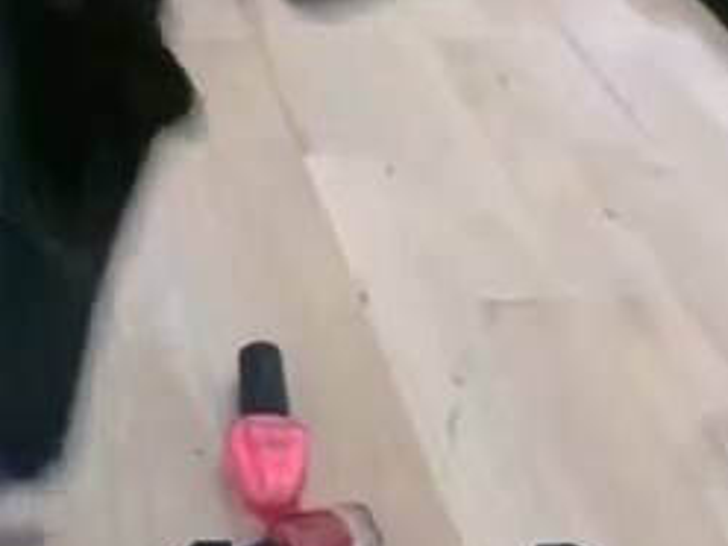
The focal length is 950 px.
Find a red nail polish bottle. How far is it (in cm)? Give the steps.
Position in the image: (268, 441)
Edges: (230, 430), (306, 430)
Span in pixels = 306 - 230 = 76 px
Actual span ≈ 2.3 cm
Distance from the camera = focal length * actual span / span in pixels = 950 * 2.3 / 76 = 28.8 cm
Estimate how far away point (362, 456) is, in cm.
30.6
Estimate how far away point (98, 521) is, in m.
0.276
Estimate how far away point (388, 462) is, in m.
0.306
